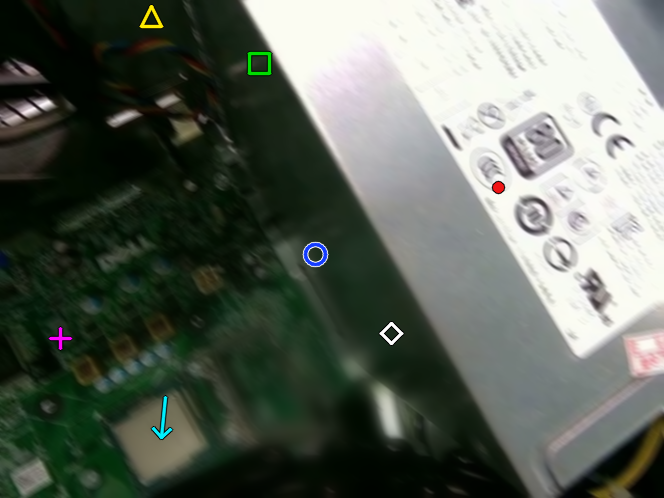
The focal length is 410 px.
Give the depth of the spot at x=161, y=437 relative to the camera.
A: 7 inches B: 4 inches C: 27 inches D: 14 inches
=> A
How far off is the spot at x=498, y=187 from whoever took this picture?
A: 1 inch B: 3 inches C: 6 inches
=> B
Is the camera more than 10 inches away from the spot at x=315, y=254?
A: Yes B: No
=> B
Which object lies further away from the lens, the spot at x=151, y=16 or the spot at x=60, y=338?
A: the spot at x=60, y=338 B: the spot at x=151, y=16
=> A
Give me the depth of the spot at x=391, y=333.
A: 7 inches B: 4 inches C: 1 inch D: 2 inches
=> B
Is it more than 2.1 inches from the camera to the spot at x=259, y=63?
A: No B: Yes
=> B
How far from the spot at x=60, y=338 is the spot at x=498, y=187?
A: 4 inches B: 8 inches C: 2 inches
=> B
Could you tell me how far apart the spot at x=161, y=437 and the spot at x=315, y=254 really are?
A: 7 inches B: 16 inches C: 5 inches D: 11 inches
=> C
